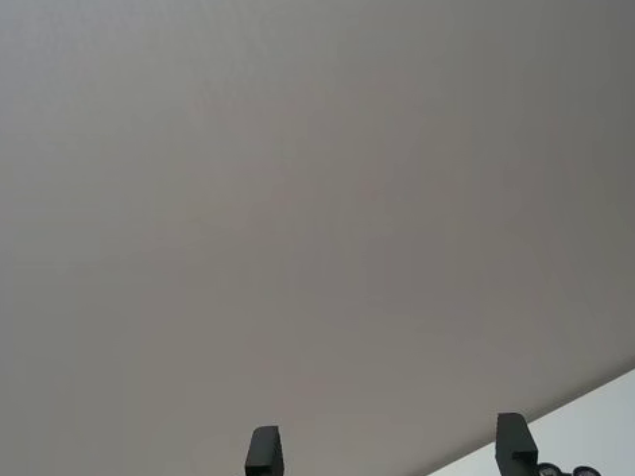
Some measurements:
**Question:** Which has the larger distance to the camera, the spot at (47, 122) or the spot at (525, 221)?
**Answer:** Comparing the spot at (47, 122) with the spot at (525, 221), the object at greater depth is the spot at (525, 221).

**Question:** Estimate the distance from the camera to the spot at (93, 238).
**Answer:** The image puts the spot at (93, 238) at a depth of 13.4 in.

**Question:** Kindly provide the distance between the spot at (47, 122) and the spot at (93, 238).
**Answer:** The estimated distance from the spot at (93, 238) to the spot at (47, 122) is 2.9 in.

